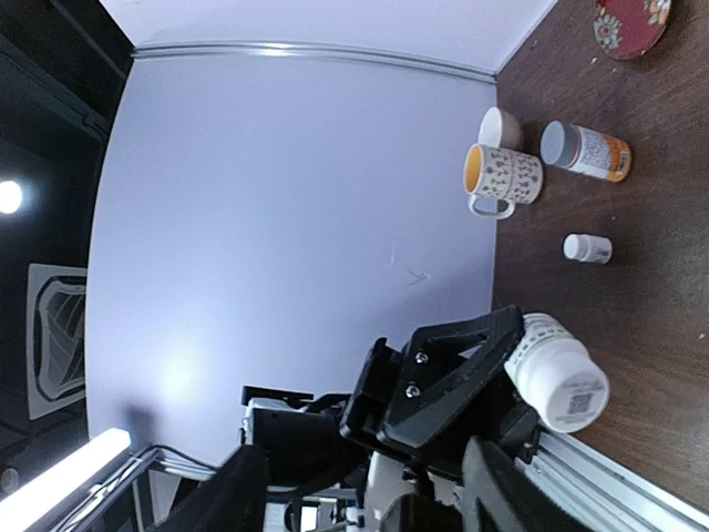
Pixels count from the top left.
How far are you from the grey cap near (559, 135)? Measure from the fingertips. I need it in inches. roughly 15.4 in
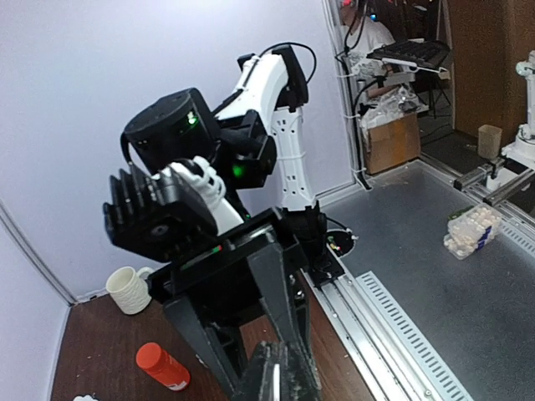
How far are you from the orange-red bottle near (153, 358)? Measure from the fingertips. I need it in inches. roughly 15.9 in
